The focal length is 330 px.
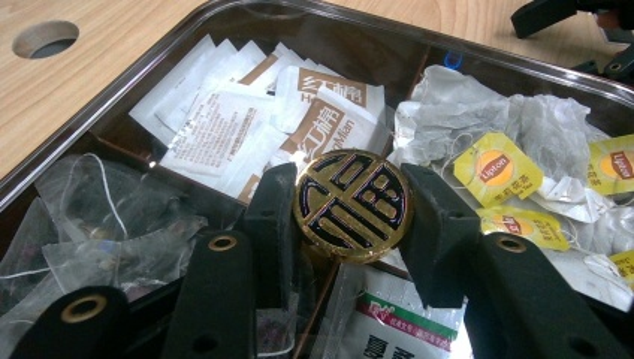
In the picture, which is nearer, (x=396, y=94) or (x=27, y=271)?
(x=27, y=271)

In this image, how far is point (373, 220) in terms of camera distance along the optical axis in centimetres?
8.5

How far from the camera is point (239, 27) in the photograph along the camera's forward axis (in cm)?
20.1

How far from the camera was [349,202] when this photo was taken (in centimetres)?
8.8

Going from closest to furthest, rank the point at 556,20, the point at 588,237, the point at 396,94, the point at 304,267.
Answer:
the point at 304,267 → the point at 588,237 → the point at 396,94 → the point at 556,20

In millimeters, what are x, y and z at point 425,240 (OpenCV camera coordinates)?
(27, 15, 81)

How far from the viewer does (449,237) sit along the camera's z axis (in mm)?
74

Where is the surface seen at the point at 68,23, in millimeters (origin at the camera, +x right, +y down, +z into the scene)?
(-215, -135, 278)

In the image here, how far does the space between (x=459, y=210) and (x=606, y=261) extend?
0.302 ft

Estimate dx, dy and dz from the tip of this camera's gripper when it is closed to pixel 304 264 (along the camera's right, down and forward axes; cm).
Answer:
(-1.4, 2.2, 0.1)

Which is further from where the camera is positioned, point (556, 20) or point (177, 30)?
point (556, 20)

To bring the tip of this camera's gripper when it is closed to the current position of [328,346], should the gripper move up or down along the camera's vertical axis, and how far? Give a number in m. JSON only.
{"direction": "down", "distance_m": 0.052}

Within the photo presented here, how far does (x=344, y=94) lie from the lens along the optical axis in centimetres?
19.4

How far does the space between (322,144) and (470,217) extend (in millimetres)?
104

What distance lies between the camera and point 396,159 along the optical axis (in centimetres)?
13.6

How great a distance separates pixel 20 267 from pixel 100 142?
0.056 metres

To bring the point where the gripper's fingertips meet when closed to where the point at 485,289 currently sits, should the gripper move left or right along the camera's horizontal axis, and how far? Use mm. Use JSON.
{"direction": "right", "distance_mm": 25}

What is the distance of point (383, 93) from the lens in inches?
8.19

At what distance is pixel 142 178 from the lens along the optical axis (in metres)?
0.142

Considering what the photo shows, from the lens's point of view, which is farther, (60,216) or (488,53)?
(488,53)

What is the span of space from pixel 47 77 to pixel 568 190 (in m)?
0.341

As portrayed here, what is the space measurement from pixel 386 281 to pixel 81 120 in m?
0.144

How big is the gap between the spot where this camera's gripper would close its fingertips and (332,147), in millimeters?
62

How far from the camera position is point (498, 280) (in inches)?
2.40

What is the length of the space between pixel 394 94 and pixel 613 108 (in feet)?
0.357

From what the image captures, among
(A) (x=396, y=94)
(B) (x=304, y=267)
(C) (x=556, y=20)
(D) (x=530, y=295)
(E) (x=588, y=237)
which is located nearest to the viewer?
(D) (x=530, y=295)

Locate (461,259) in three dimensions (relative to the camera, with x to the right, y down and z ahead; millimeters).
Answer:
(33, 19, 75)
